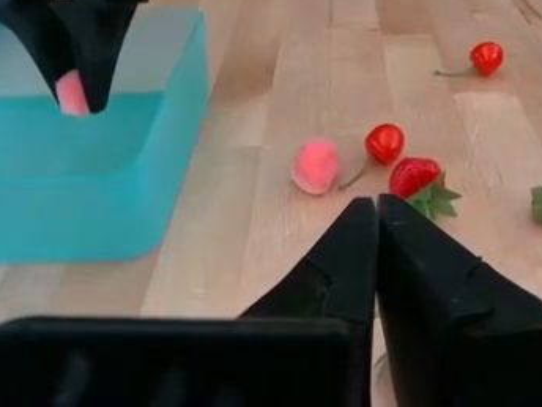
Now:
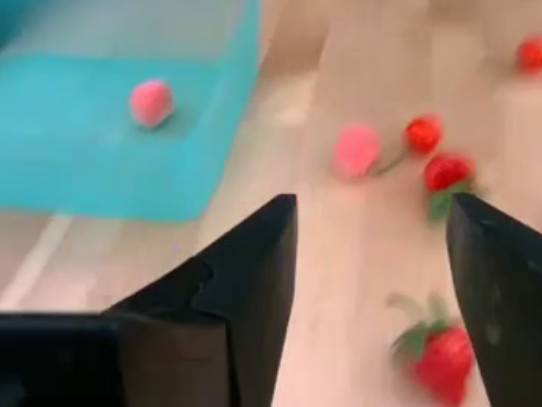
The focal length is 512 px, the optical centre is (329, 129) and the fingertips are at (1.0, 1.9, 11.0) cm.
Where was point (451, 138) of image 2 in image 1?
[414, 144]
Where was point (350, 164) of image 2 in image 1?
[312, 181]
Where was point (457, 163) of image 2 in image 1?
[422, 168]
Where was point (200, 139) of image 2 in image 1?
[148, 165]
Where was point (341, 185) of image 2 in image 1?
[303, 203]
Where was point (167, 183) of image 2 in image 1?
[113, 214]
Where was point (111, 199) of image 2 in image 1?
[49, 240]
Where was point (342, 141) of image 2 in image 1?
[302, 158]
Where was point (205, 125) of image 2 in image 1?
[152, 150]
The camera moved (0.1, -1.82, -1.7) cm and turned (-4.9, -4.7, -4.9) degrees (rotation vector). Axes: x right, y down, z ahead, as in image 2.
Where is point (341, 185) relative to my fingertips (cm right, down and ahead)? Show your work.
Match in image 1: (303, 203)
Lens distortion: small
With the camera's turn undone = (303, 203) rotated by (4.9, 4.7, 4.9) degrees = (341, 158)
Shift in y = 158 - 185 = -27 px
Pixels from centre = 158 - 129 = 29 px
Depth = (focal length × move down - pixels from centre × move ahead) / shift = (512 × (-1.82) - 29 × (-1.7)) / (-27) = (-931.84 - (-49.3)) / (-27) = -882.54 / (-27) = 32.7 cm
Right of the camera = (x - centre x) × depth / focal length = (341 - 329) × 32.7 / 512 = 0.8 cm
Down from the camera = (y - centre y) × depth / focal length = (185 - 129) × 32.7 / 512 = 3.6 cm
From the fingertips = (right, down, depth) - fingertips = (0.8, 3.6, 32.7) - (1.0, 1.9, 11.0) = (-0.2, 1.7, 21.7) cm
Between the fingers? no
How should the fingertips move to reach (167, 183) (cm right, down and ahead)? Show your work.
Match in image 1: (113, 214)
Lens distortion: small
With the camera's turn undone = (113, 214) rotated by (4.9, 4.7, 4.9) degrees = (158, 151)
Shift in y = 151 - 183 = -32 px
Pixels from centre = 151 - 129 = 22 px
Depth = (focal length × move down - pixels from centre × move ahead) / shift = (512 × (-1.82) - 22 × (-1.7)) / (-32) = (-931.84 - (-37.4)) / (-32) = -894.44 / (-32) = 28.0 cm
Right of the camera = (x - centre x) × depth / focal length = (167 - 329) × 28.0 / 512 = -8.9 cm
Down from the camera = (y - centre y) × depth / focal length = (183 - 129) × 28.0 / 512 = 3.0 cm
From the fingertips = (right, down, depth) - fingertips = (-8.9, 3.0, 28.0) - (1.0, 1.9, 11.0) = (-9.9, 1.1, 17.0) cm
Between the fingers? no
